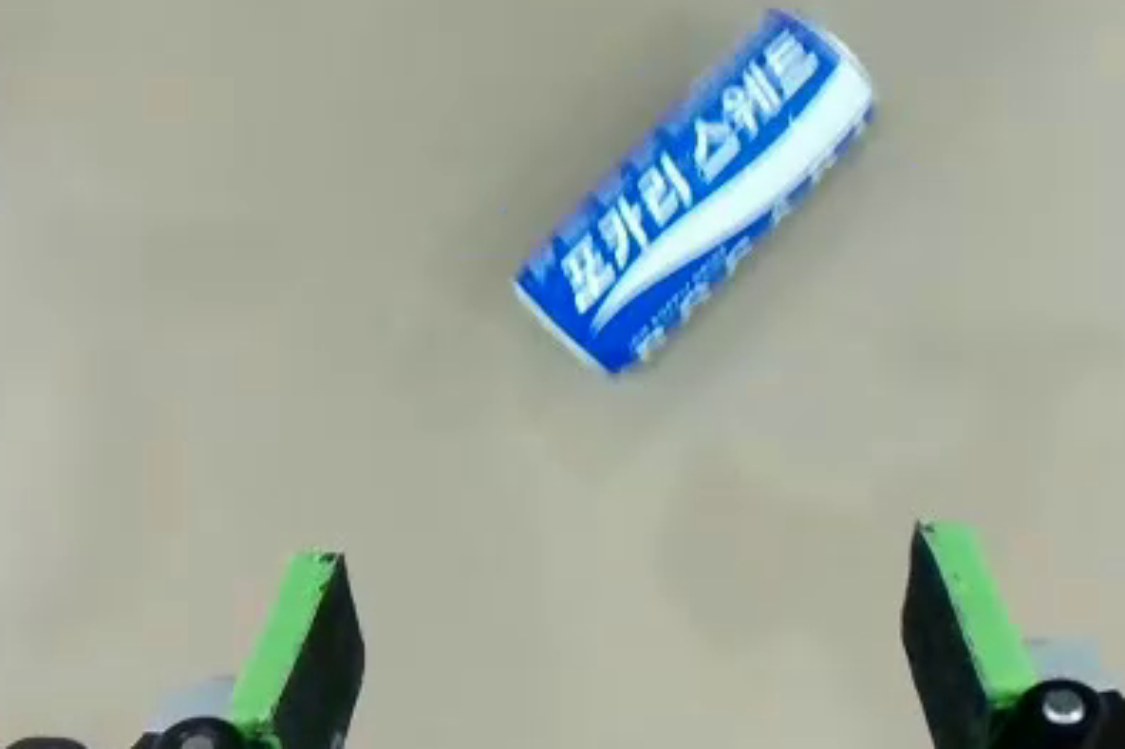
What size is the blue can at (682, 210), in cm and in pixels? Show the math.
Actual span ≈ 13.2 cm
Edges: (560, 338), (842, 45)
Span in pixels = sqrt((842 - 560)^2 + (338 - 45)^2) = 407 px
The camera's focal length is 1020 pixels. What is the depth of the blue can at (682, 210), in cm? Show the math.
Distance from the camera = focal length * actual span / span in pixels = 1020 * 13.2 / 407 = 33.1 cm
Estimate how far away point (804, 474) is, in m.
0.354
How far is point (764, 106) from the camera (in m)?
0.323
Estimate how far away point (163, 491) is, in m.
0.403
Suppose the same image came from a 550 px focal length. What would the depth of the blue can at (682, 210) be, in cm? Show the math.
Distance from the camera = focal length * actual span / span in pixels = 550 * 13.2 / 407 = 17.8 cm
